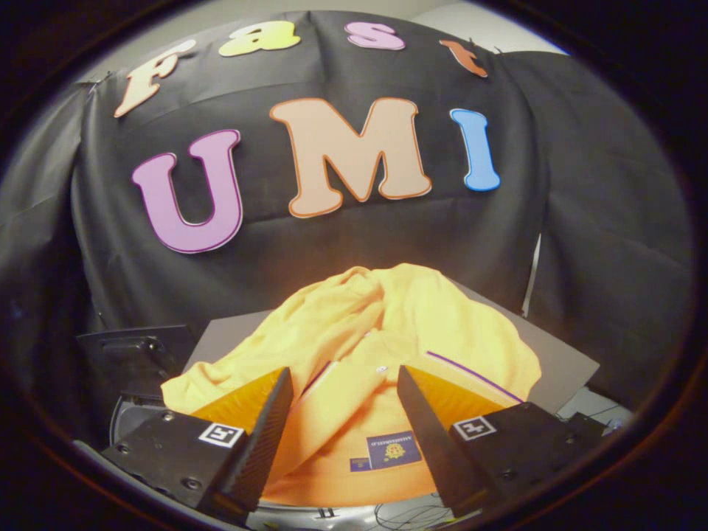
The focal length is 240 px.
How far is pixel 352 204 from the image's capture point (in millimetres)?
506

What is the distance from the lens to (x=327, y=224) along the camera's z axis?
510mm

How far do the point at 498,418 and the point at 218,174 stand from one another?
0.57 metres

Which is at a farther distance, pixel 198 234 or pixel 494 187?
pixel 494 187

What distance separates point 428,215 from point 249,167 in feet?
1.38

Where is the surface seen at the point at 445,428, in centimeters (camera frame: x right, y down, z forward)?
(3.6, 6.9, 6.6)

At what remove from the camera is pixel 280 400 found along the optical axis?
0.10m

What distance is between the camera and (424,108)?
457mm

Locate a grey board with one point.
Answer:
(569,369)

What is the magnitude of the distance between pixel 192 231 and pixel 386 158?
469mm

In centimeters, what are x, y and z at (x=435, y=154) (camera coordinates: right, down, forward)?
(19.7, -30.7, 50.3)

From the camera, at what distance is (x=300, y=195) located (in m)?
0.47

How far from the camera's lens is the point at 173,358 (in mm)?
307

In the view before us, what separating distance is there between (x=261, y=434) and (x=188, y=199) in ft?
1.78

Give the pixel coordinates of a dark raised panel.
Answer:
(137, 354)

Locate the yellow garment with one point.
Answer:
(377, 346)

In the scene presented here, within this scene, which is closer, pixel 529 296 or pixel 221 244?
pixel 221 244

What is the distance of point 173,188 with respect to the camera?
0.40 m

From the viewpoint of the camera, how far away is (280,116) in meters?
0.40

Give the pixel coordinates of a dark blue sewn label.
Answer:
[393,450]
